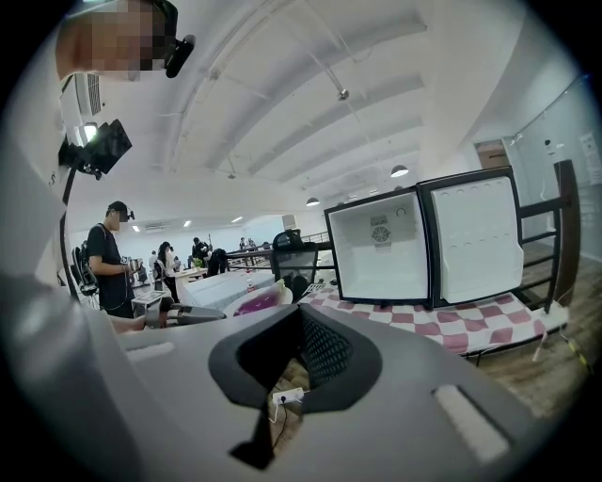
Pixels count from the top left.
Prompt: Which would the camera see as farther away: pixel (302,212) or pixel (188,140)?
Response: pixel (302,212)

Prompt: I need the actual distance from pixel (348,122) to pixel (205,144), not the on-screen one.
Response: 3.64 meters

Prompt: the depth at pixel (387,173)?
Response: 4.80 meters

